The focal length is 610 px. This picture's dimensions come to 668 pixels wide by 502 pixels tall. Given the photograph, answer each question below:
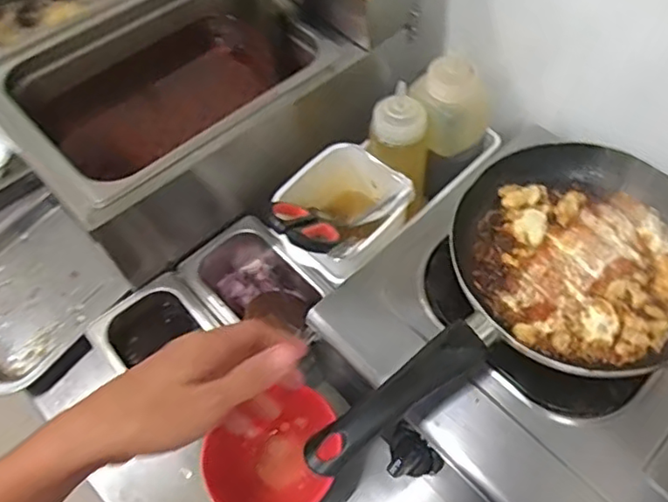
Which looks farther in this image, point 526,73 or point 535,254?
point 526,73

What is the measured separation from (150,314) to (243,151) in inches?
7.98

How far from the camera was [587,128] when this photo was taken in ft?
2.250

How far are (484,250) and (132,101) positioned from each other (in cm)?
53.7

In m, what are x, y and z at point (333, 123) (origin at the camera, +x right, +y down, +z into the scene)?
(0.000, -0.160, 0.763)

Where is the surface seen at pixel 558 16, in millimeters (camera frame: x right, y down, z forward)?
(255, -266, 656)

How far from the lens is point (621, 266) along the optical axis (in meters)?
0.530

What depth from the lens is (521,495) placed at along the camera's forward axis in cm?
108.3

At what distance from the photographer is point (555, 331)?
20.22 inches

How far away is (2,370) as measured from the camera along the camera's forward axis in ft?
2.394

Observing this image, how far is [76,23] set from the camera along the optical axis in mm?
767

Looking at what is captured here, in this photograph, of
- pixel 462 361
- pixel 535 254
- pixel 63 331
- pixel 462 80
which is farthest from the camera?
pixel 63 331

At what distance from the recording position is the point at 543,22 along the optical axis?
2.192 ft

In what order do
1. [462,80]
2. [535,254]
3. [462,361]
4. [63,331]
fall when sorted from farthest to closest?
1. [63,331]
2. [462,80]
3. [535,254]
4. [462,361]

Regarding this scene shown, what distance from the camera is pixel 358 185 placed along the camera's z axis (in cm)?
73.3

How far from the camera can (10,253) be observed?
2.625ft

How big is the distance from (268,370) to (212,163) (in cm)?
32.0

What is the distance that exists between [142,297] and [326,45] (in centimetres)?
35.5

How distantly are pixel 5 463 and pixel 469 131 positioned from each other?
530 mm

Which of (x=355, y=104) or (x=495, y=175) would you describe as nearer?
(x=495, y=175)

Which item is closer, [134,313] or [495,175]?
[495,175]

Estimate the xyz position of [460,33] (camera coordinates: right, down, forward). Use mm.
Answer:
(158, -270, 733)

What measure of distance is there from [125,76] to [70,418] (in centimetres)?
57.4
